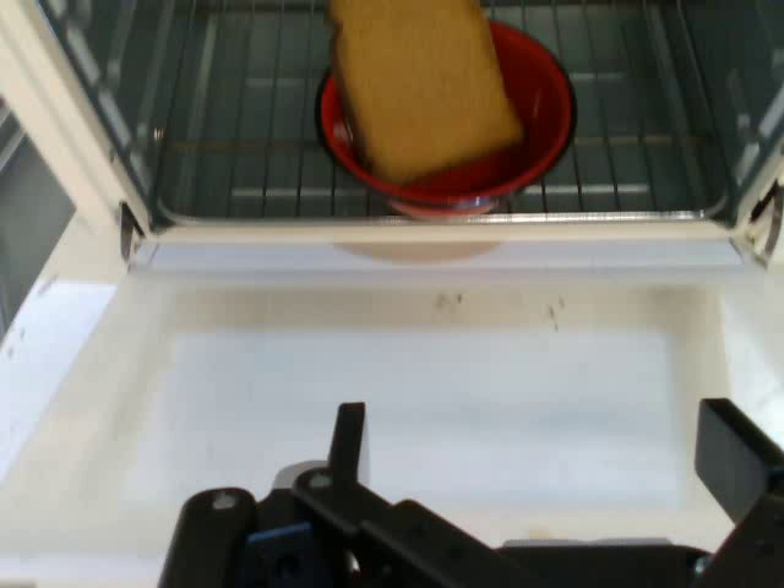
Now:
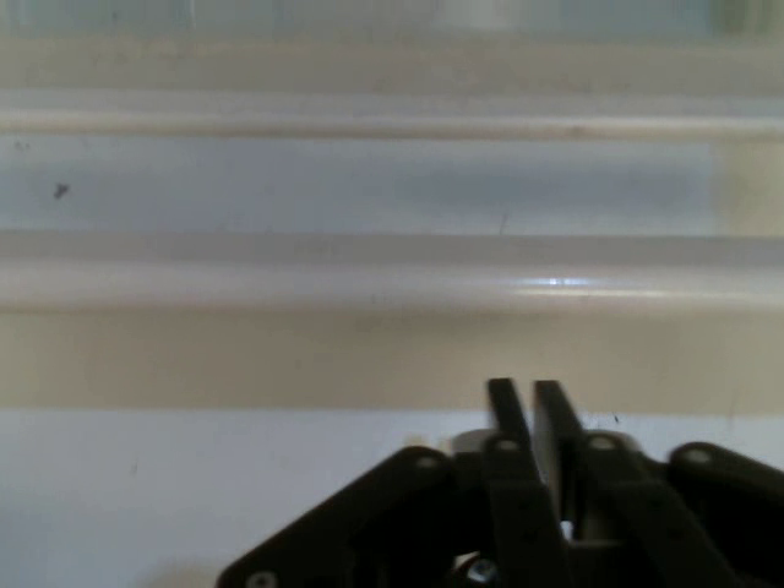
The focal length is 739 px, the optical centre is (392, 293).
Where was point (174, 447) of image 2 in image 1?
out of view
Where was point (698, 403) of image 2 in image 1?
out of view
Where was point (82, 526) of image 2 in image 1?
out of view
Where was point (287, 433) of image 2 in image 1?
out of view
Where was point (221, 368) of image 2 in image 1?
out of view
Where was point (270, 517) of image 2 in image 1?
out of view
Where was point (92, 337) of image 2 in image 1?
out of view
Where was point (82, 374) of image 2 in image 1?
out of view
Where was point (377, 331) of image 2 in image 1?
out of view
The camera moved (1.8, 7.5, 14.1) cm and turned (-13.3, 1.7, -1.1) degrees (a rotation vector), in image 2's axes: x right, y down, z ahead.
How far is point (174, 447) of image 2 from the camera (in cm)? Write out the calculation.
Match in image 1: out of view, so can't triangulate
Depth: about 29.1 cm
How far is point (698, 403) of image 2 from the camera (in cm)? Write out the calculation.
Match in image 1: out of view, so can't triangulate
Depth: about 29.7 cm
